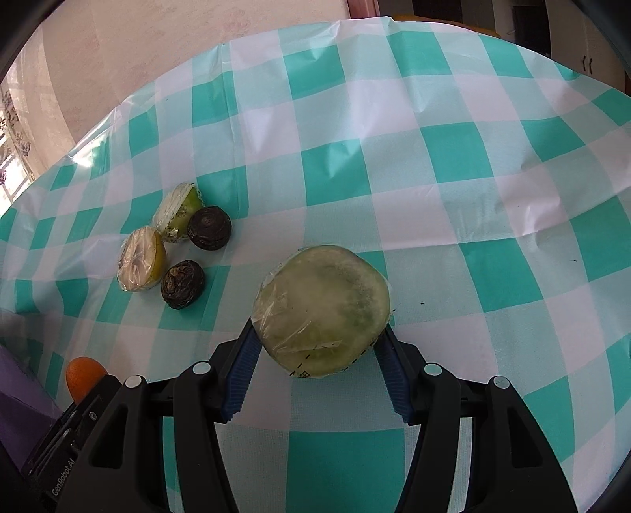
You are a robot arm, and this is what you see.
In terms of distance to the camera, which is greater: point column 377, row 429 or point column 402, row 210? Reply in plain English. point column 402, row 210
Say the depth of point column 370, row 420. No need to be exact. Reply in plain English. Looks like 10 cm.
Judge whether point column 284, row 456 lies more than 4 cm away from the camera. yes
What distance is point column 267, row 233 from the camera at? No need to be exact. Reply in plain English. Roughly 20 cm.
